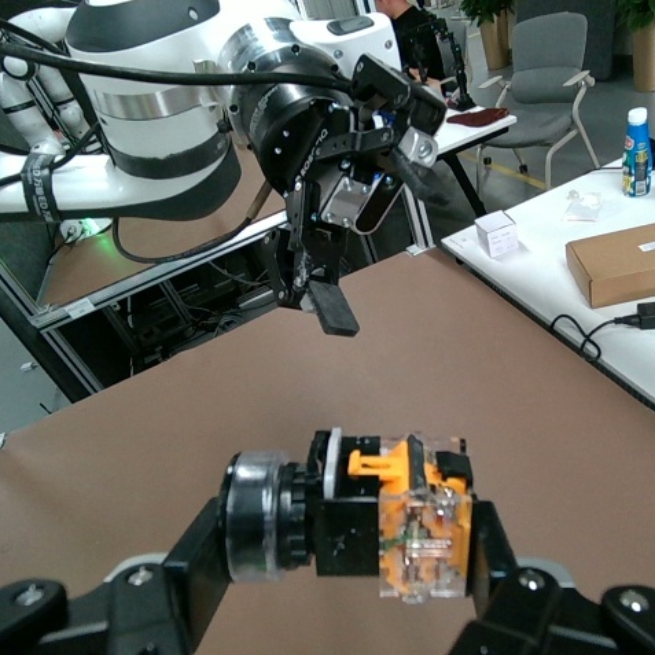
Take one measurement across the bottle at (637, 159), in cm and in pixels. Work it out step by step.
True span: about 21.3 cm
Endpoints: (637, 107), (637, 197)
Span in the image = 197 - 107 = 90 px
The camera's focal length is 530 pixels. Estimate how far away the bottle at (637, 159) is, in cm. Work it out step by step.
Distance from the camera = focal length * true span / span in the image = 530 * 21.3 / 90 = 125.4 cm
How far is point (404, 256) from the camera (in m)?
1.406
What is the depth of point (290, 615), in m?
0.709
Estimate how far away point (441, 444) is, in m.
0.155
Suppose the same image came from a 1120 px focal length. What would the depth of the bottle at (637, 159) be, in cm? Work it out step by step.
Distance from the camera = focal length * true span / span in the image = 1120 * 21.3 / 90 = 265.1 cm
